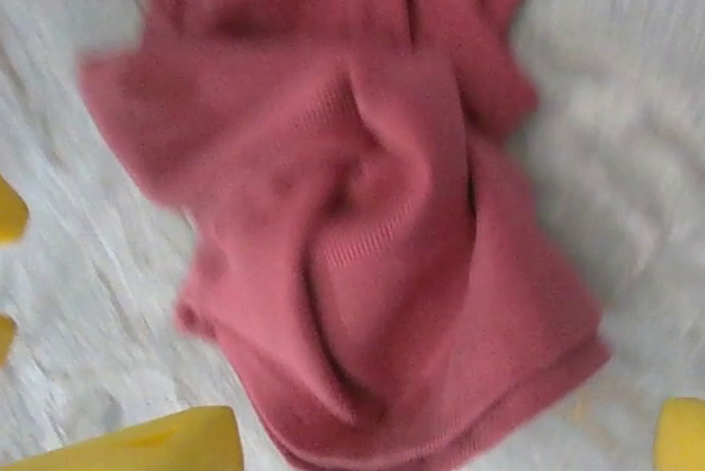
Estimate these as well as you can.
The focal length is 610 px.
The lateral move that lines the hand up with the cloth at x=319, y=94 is 1.3 in to the left.
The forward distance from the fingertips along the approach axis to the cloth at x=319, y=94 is 3.4 in.
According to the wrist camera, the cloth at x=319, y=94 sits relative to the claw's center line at 1.1 in up.
